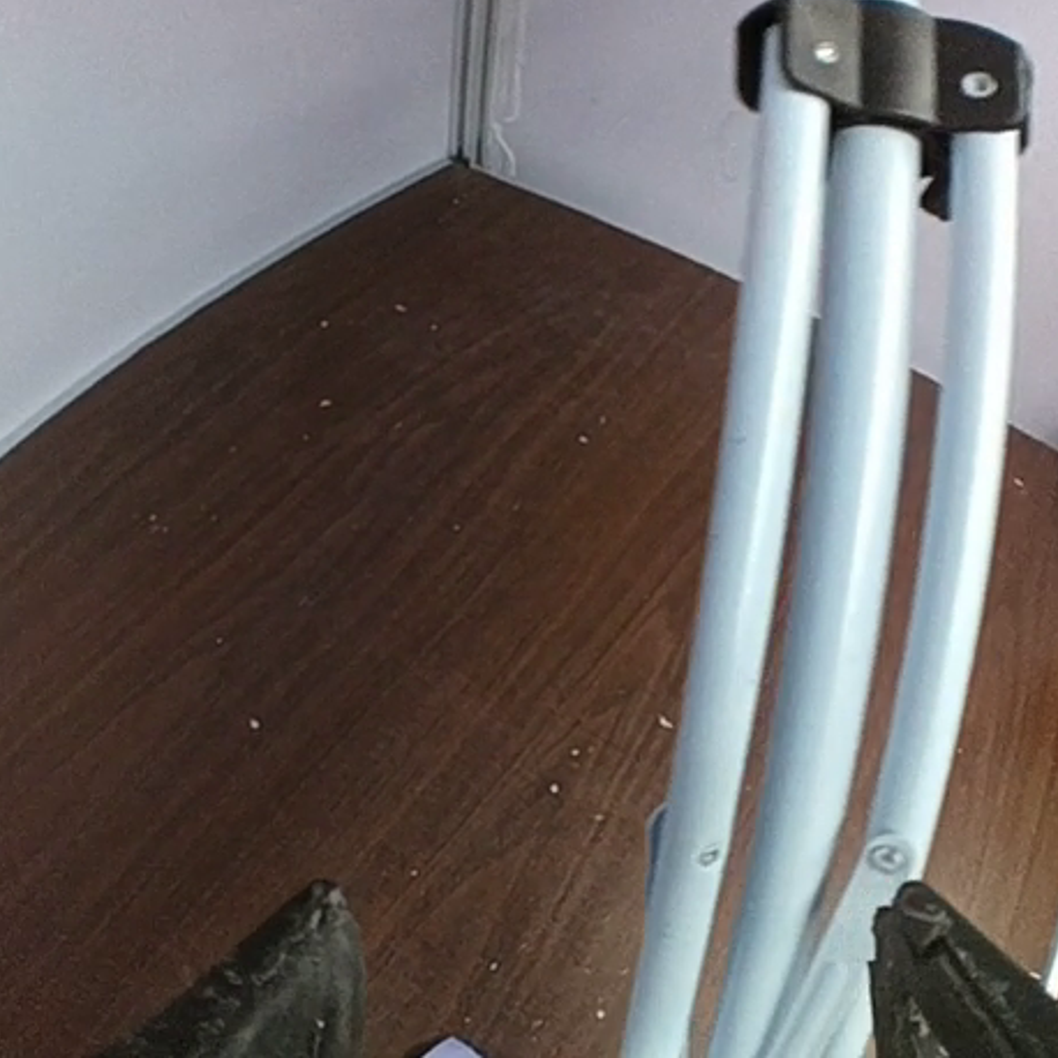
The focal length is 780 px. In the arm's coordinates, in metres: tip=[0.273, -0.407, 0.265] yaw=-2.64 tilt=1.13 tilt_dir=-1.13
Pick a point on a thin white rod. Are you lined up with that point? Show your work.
Thin white rod: at (777, 306)
Going straight down, the gripper lands at: (539, 1032)
Offset right in the image ≈ 0.025 m
Offset up in the image ≈ 0.098 m
Image right, in the arm's axes = (cos(yaw), sin(yaw)) = (cos(-2.64), sin(-2.64)) = (-0.877, -0.481)
Image up, in the arm's axes = (-sin(yaw), cos(yaw)) = (0.481, -0.877)
Move = offset right · image right + offset up · image up = 0.025 · (-0.877, -0.481) + 0.098 · (0.481, -0.877) = (0.025, -0.098) m
Target = tip + move = (0.273, -0.407) + (0.025, -0.098) = (0.298, -0.505) m
Distance to move = √(0.025² + (-0.098)²) = 0.101 m
Lined up (within 0.02 m)? 0.101 ≥ 0.02, so no
